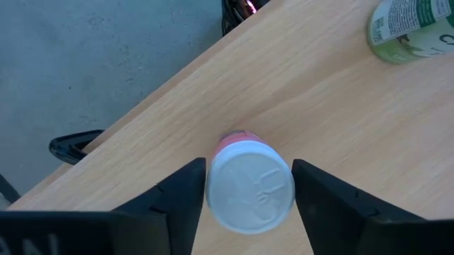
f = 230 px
[request] Would you mind estimating how wide the white cap at pixel [250, 184] is? No need to be exact.
[reply] 0.04 meters
[request] Find the depth of the white cap at pixel [250, 184]. No need to be exact.
[reply] 0.10 meters
